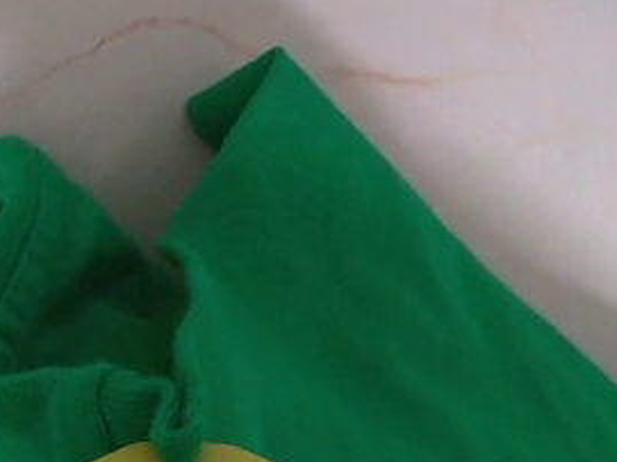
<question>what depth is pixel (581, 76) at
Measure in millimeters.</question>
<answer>231 mm or so.</answer>
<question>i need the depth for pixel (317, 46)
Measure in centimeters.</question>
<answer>20.4 cm from the camera.</answer>
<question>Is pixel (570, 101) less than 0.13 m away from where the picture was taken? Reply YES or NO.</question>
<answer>NO</answer>
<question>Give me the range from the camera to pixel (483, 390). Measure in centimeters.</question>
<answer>Approximately 22.3 cm.</answer>
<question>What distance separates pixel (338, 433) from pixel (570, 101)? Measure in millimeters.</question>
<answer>I get 99 mm.</answer>
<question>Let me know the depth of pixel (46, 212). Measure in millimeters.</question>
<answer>177 mm.</answer>
